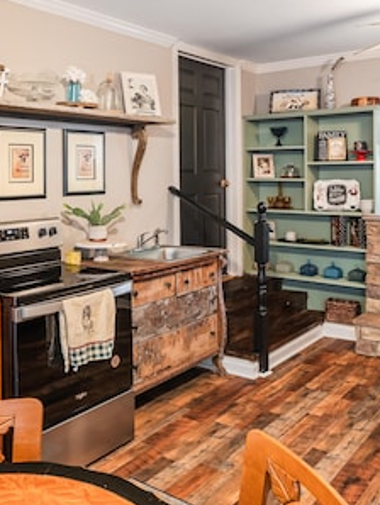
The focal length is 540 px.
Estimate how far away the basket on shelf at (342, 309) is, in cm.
493.0
